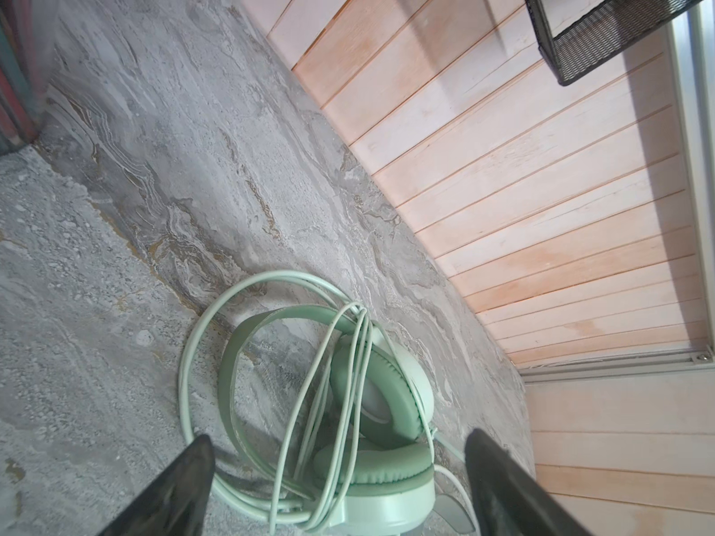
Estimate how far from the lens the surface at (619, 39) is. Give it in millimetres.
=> approximately 274 millimetres
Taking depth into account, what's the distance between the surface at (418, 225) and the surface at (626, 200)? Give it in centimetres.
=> approximately 33 centimetres
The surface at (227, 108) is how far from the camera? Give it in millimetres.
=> approximately 315 millimetres
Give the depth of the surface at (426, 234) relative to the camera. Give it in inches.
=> approximately 25 inches
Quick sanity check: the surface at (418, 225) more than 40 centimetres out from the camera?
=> yes
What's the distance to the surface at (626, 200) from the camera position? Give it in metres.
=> approximately 0.52 metres
